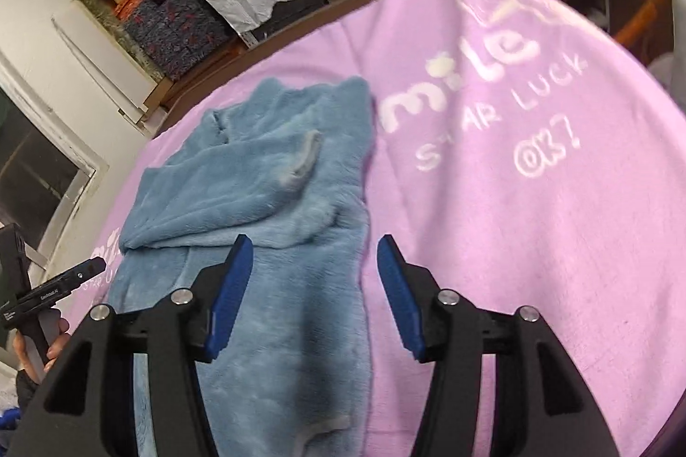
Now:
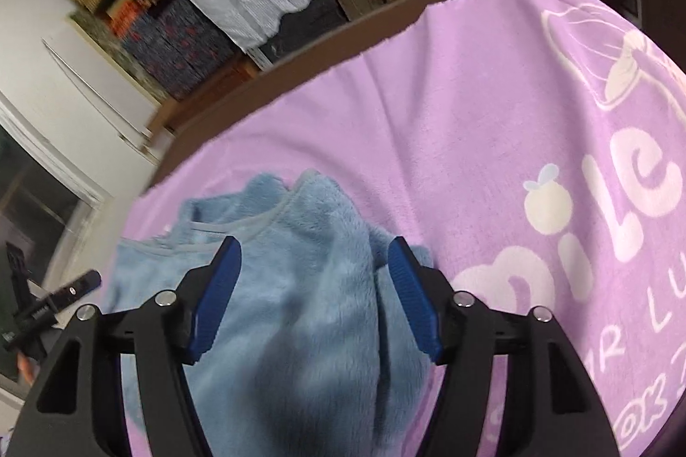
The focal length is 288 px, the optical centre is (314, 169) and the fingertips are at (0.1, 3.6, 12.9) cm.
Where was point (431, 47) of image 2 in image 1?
[383, 12]
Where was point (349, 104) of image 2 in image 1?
[328, 47]
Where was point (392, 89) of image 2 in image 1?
[356, 36]
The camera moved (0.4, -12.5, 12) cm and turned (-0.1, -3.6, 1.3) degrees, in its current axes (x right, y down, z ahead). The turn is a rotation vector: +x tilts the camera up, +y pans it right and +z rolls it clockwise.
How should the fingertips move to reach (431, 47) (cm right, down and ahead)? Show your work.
Match in image 1: (383, 12)
Lens distortion: too large to triangulate
Depth ≈ 27.9 cm
Right of the camera ≈ 13.0 cm
Down from the camera ≈ -13.4 cm
Offset = (right, down, depth) - fingertips = (13.0, -13.4, 27.9) - (0.1, 3.6, 12.9) = (12.9, -17.0, 15.0) cm
Between the fingers? no
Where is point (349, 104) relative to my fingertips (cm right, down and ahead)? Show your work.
Match in image 1: (328, 47)
Lens distortion: too large to triangulate
Depth ≈ 31.4 cm
Right of the camera = (x - centre x) * depth / focal length = (349 - 314) * 31.4 / 288 = 3.8 cm
Down from the camera = (y - centre y) * depth / focal length = (104 - 169) * 31.4 / 288 = -7.1 cm
Offset = (right, down, depth) - fingertips = (3.8, -7.1, 31.4) - (0.1, 3.6, 12.9) = (3.7, -10.7, 18.5) cm
Between the fingers? no
